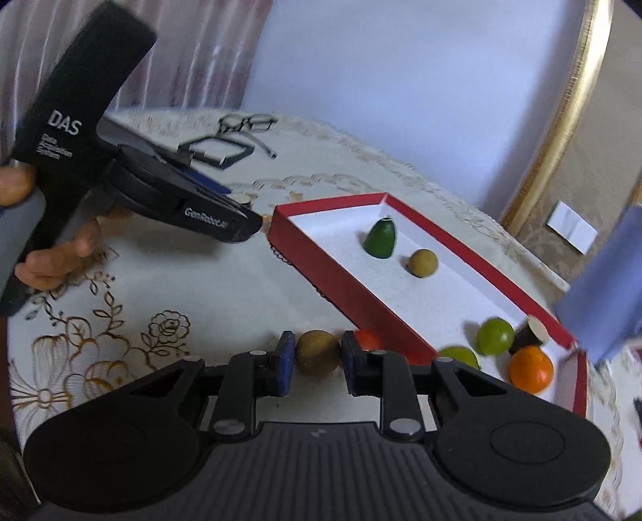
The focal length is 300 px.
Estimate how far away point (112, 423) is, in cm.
4.8
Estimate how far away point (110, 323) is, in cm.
14.7
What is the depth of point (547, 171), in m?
0.65
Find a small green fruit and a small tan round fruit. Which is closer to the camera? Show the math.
Small green fruit: pixel (380, 241), depth ≈ 28.8 cm
Small tan round fruit: pixel (317, 355), depth ≈ 13.6 cm
Compare the depths: 13.6 < 28.8
Closer to the camera: small tan round fruit
